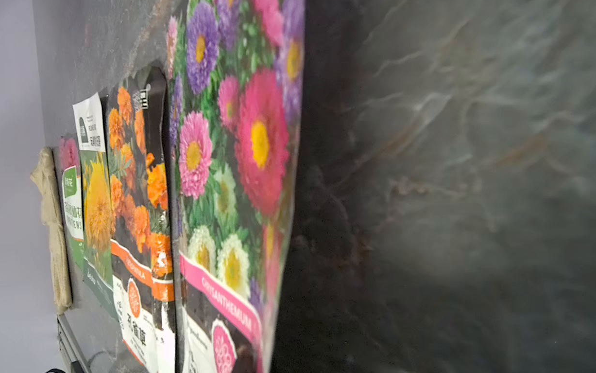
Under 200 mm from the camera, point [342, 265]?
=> Yes
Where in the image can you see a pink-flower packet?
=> [236, 150]
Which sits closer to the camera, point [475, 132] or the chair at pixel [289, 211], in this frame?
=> No chair in view, so I can't say.
